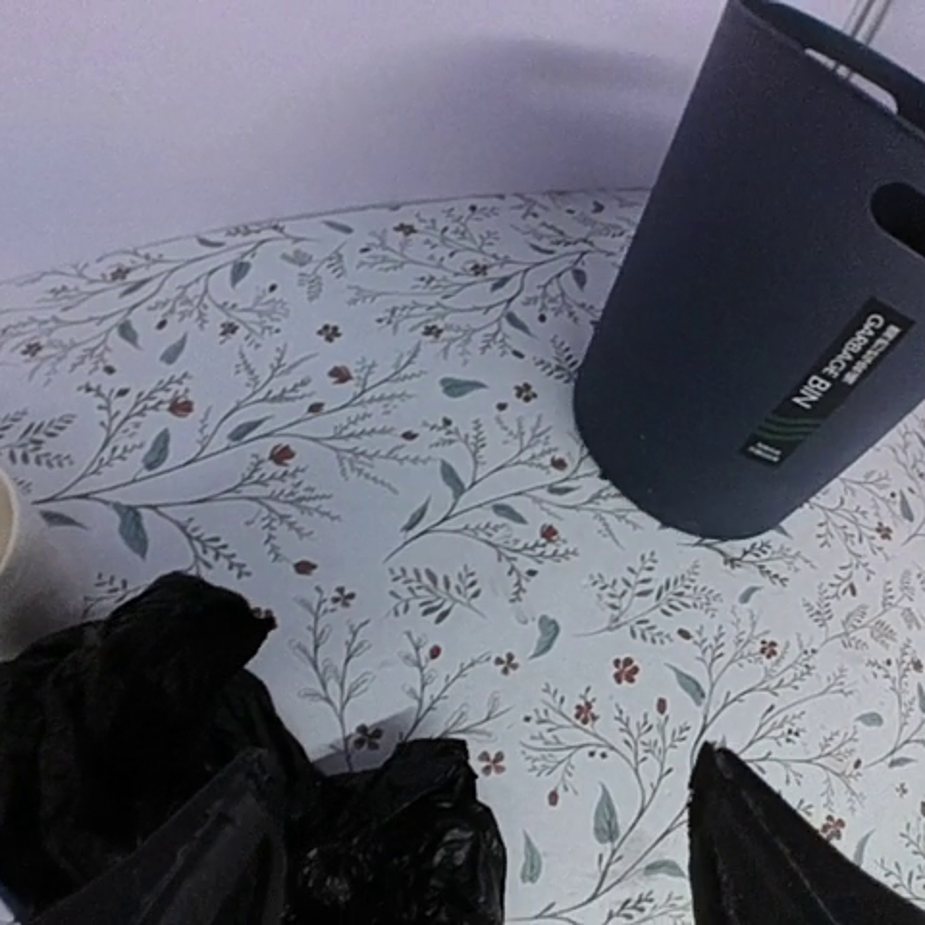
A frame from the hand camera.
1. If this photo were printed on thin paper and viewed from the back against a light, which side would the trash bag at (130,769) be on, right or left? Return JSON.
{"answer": "right"}
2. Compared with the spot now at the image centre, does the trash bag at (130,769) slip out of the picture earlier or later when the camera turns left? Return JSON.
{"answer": "later"}
